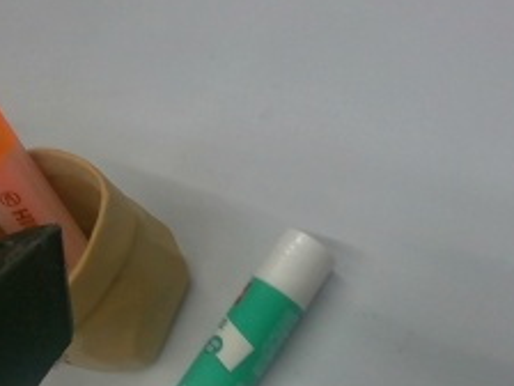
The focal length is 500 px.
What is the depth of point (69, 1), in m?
0.389
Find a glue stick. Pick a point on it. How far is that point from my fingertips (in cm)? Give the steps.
Where the fingertips would meet: pixel (302, 237), depth ≈ 11.2 cm
Glue stick: pixel (219, 384), depth ≈ 18.2 cm
Forward = object depth - fingertip depth = 18.2 - 11.2 = 7.0 cm
Right of the fingertips ≈ -2.5 cm
Down from the fingertips ≈ 5.8 cm
Total distance = √(forward² + right² + down²) = √(7.0² + (-2.5)² + 5.8²) = 9.4 cm
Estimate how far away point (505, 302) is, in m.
0.189
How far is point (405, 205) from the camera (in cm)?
22.1
